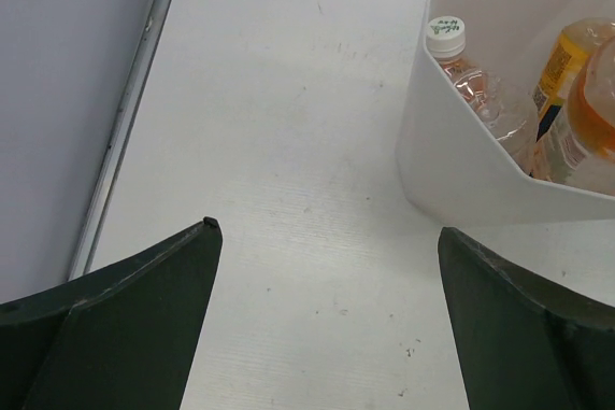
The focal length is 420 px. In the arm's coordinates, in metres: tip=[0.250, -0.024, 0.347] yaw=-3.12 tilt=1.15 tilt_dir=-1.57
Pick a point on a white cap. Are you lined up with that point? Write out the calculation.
White cap: pixel (445, 32)
Spot straight below the gripper: (324, 280)
Offset right in the image ≈ 0.080 m
Offset up in the image ≈ 0.158 m
Image right, in the arm's axes = (cos(yaw), sin(yaw)) = (cos(-3.12), sin(-3.12)) = (-1.000, -0.022)
Image up, in the arm's axes = (-sin(yaw), cos(yaw)) = (0.022, -1.000)
Move = offset right × image right + offset up × image up = 0.080 × (-1.000, -0.022) + 0.158 × (0.022, -1.000) = (-0.077, -0.160) m
New position = tip + move = (0.250, -0.024) + (-0.077, -0.160) = (0.173, -0.184) m
Distance to move = √((-0.077)² + (-0.160)²) = 0.178 m
Lined up (within 0.02 m)? 0.178 ≥ 0.02, so no
